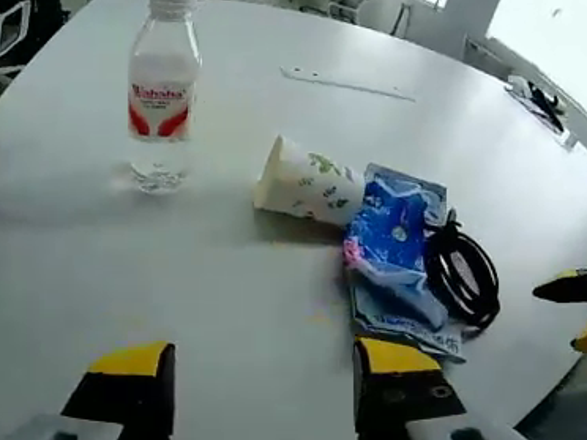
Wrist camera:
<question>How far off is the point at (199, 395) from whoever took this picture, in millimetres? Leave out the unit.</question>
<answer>180</answer>
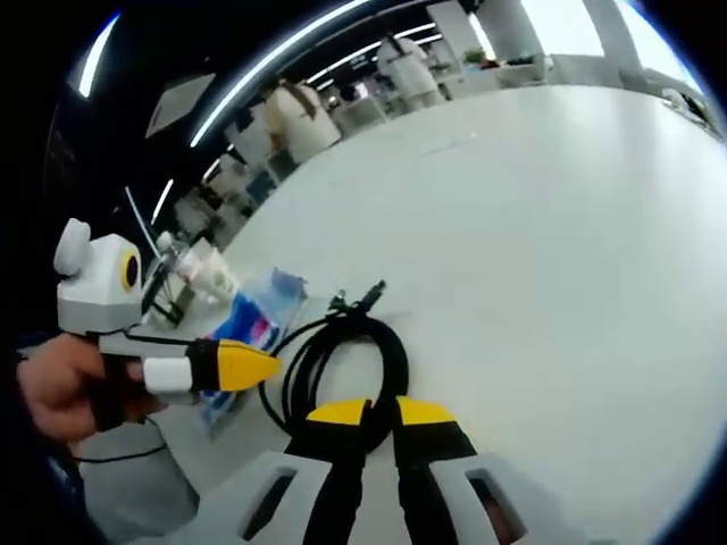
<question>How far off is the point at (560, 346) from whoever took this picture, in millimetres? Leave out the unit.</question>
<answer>103</answer>
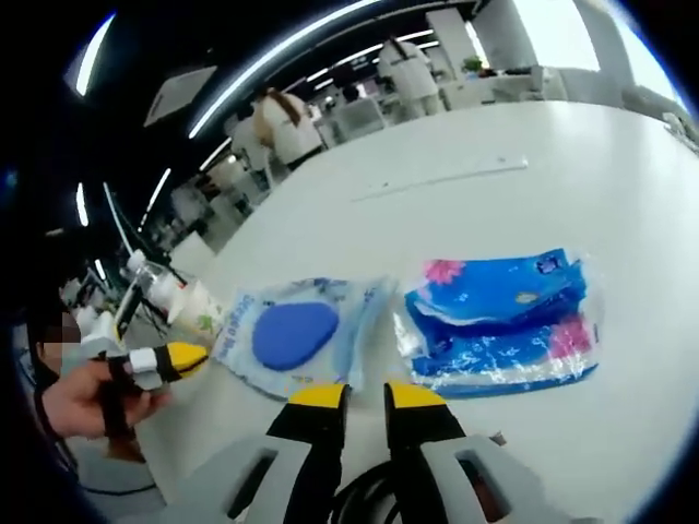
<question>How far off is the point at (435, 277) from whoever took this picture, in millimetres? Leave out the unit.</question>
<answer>178</answer>
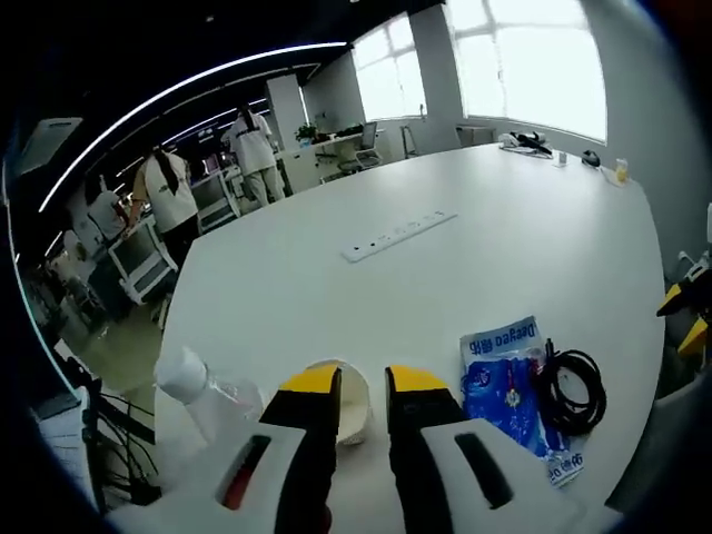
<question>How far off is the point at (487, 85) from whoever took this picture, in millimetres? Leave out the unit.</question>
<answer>1770</answer>
